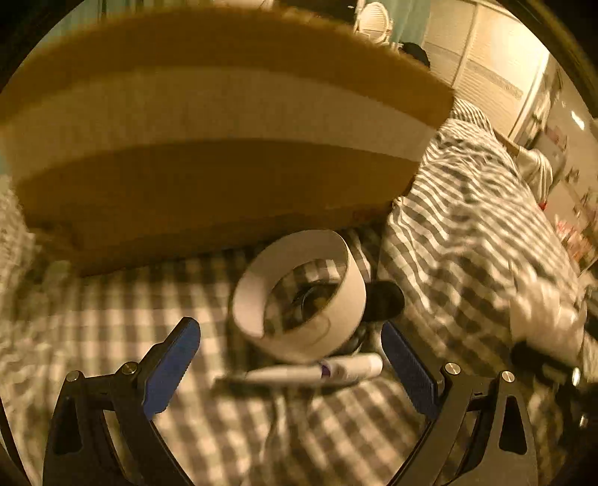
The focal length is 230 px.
Is the white marker @ (317,371) more remote from the camera than the white tape roll @ (299,295)? No
Depth-wise, how much farther is the surface at (134,308) than the surface at (247,119)? 0.036 metres
Out of the surface at (232,213) and the surface at (379,77), which one is the farther away? The surface at (232,213)
How far is the surface at (388,137) from me, looking through this camera? 0.110 metres
distance from camera to the surface at (138,231)? 0.096 metres
